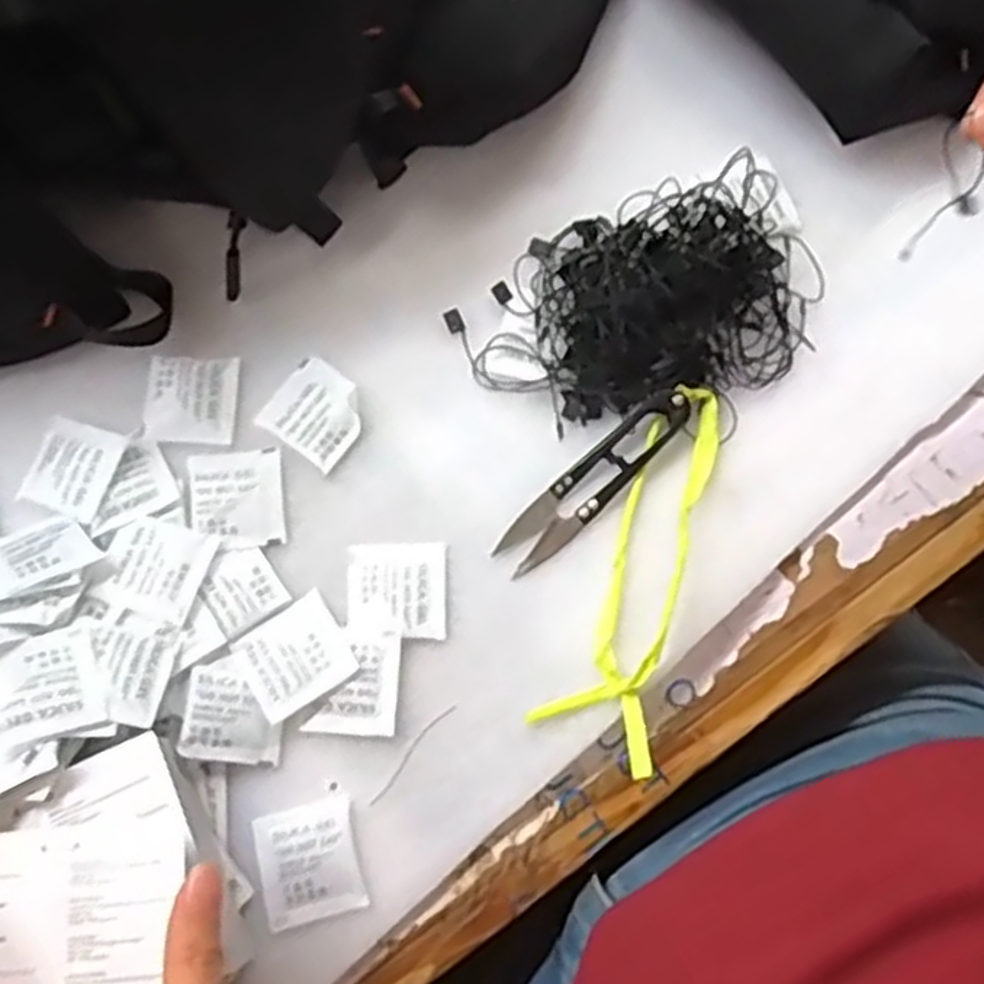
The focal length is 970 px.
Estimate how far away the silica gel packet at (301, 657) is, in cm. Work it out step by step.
Edges: (250, 689), (342, 630)
Real size ≈ 4.5 cm
Apparent size = √((342 − 250)² + (689 − 630)²) = 109 px
Depth = focal length × real size / apparent size = 970 × 4.5 / 109 = 40.0 cm
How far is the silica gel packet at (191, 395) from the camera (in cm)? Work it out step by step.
Edges: (145, 400), (238, 400)
Real size ≈ 4.1 cm
Apparent size = 238 − 145 = 93 px
Depth = focal length × real size / apparent size = 970 × 4.1 / 93 = 42.8 cm
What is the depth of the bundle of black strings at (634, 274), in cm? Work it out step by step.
Edges: (479, 384), (806, 241)
Real size ≈ 15.4 cm
Apparent size = √((806 − 479)² + (384 − 241)²) = 357 px
Depth = focal length × real size / apparent size = 970 × 15.4 / 357 = 41.8 cm
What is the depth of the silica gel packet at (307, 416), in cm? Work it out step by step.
Edges: (280, 385), (356, 442)
Real size ≈ 4.1 cm
Apparent size = √((356 − 280)² + (442 − 385)²) = 95 px
Depth = focal length × real size / apparent size = 970 × 4.1 / 95 = 41.9 cm
